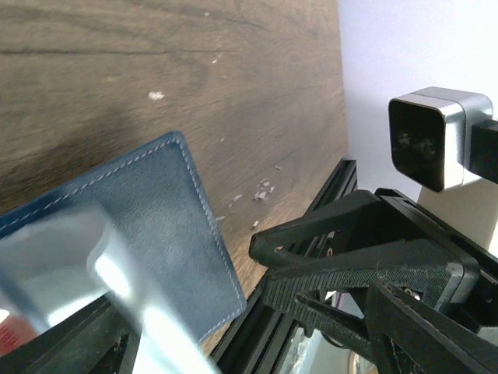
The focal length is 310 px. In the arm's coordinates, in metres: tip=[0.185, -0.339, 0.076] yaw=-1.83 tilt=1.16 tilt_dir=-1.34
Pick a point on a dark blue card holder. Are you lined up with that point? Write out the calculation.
Dark blue card holder: at (149, 202)
Where the gripper would land if lowered vertically: (106, 275)
Offset right in the image ≈ 0.000 m
Offset up in the image ≈ 0.031 m
Image right, in the arm's axes = (cos(yaw), sin(yaw)) = (cos(-1.83), sin(-1.83)) = (-0.256, -0.967)
Image up, in the arm's axes = (-sin(yaw), cos(yaw)) = (0.967, -0.256)
Move = offset right * image right + offset up * image up = 0.000 * (-0.256, -0.967) + 0.031 * (0.967, -0.256) = (0.030, -0.008) m
New position = tip + move = (0.185, -0.339) + (0.030, -0.008) = (0.215, -0.347) m
Length of the move = sqrt(0.030^2 + (-0.008)^2) = 0.031 m
Lined up (within 0.02 m)? 0.031 >= 0.02, so no
